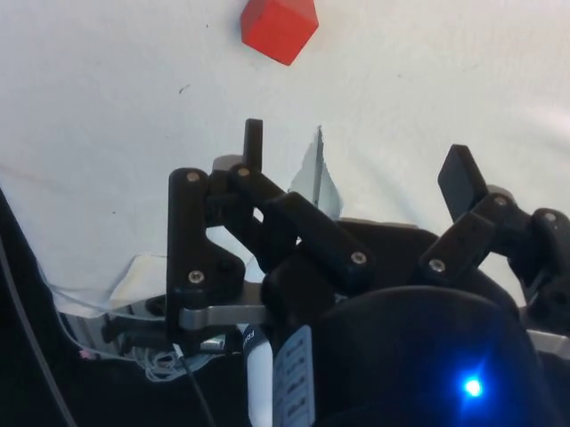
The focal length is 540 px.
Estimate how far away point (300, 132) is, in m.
0.613
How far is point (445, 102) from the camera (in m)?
0.596
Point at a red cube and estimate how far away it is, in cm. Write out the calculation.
Pixel: (279, 27)
Edges: (241, 32), (314, 32)
Span in pixels = 314 - 241 = 73 px
Physical span ~ 6.4 cm
Distance = focal length * physical span / span in pixels = 540 * 6.4 / 73 = 47.3 cm
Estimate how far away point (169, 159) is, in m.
0.633
